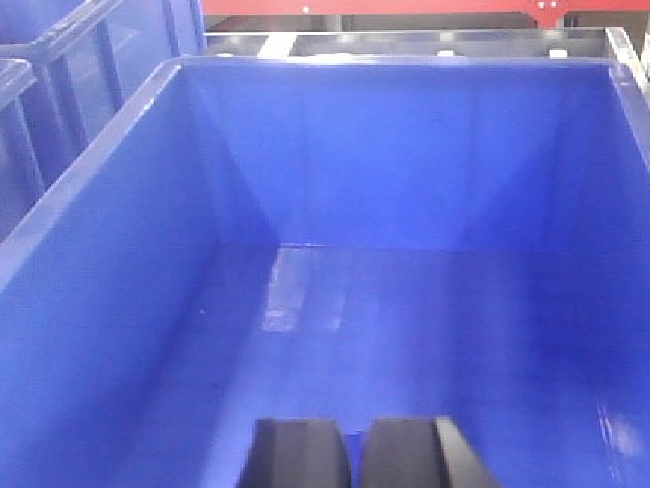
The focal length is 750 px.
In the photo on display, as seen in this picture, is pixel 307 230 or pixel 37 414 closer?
pixel 37 414

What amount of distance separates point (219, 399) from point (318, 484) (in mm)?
423

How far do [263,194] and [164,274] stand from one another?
0.128m

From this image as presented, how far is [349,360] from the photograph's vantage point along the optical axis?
0.526 m

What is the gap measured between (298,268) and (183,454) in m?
0.199

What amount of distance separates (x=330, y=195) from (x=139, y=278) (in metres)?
0.186

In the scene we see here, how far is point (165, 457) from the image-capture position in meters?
0.468

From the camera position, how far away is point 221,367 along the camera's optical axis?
20.81 inches

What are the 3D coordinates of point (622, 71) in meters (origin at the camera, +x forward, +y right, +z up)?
(0.530, 0.210, 0.122)

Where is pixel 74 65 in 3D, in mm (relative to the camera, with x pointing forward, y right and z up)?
(679, -220, 157)

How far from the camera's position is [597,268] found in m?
0.515

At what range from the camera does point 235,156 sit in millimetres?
615

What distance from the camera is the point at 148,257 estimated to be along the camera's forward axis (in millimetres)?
512

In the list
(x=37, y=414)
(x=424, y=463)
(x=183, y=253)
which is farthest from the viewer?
(x=183, y=253)

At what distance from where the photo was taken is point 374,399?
0.494 m

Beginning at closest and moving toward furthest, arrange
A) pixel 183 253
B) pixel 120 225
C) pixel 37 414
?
pixel 37 414, pixel 120 225, pixel 183 253

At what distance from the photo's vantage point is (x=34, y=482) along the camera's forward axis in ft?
1.247

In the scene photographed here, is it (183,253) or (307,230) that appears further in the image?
(307,230)

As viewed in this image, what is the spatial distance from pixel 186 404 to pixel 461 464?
428 mm

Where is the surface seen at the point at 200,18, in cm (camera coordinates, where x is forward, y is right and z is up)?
(101.8, -16.5, 29.9)

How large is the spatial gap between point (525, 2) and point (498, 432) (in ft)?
3.795

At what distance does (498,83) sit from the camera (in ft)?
1.811
